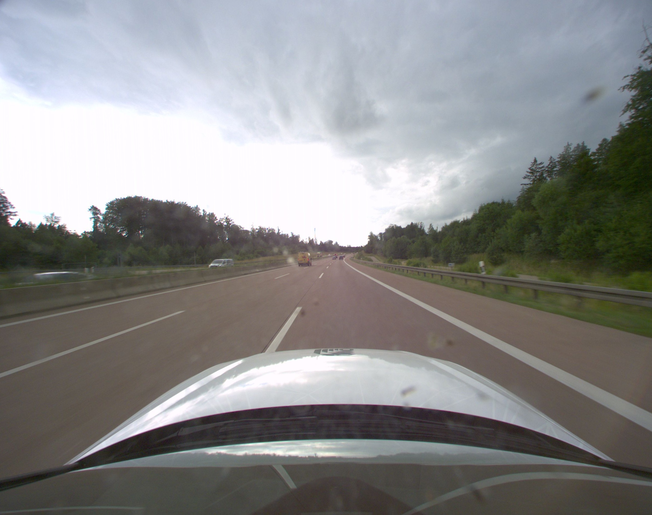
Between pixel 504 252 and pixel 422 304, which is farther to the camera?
pixel 504 252

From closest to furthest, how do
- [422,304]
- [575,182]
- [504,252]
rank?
[422,304]
[575,182]
[504,252]

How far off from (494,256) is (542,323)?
1948 inches

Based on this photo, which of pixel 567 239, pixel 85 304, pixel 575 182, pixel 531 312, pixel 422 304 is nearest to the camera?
pixel 531 312

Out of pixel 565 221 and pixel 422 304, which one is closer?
pixel 422 304

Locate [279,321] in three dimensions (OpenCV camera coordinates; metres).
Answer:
(-1.24, 1.57, 5.93)

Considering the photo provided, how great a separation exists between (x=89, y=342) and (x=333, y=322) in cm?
478

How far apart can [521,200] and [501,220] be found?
909cm

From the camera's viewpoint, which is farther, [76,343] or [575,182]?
[575,182]

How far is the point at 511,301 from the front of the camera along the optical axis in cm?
786

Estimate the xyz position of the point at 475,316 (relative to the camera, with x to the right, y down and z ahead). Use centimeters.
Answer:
(358, 148, 603)

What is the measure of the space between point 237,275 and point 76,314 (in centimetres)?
1605

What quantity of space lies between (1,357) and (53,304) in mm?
5447

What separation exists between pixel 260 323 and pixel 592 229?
41.0m

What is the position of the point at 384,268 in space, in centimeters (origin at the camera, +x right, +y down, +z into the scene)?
(663, 148, 2986)

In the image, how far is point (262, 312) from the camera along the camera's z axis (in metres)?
6.87

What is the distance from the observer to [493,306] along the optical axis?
289 inches

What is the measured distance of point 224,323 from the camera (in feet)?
19.2

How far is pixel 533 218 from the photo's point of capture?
40.1 meters

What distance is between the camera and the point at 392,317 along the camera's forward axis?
6.11 meters

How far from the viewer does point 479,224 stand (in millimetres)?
58445

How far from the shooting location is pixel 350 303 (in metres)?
8.14

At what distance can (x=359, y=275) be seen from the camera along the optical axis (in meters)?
20.4
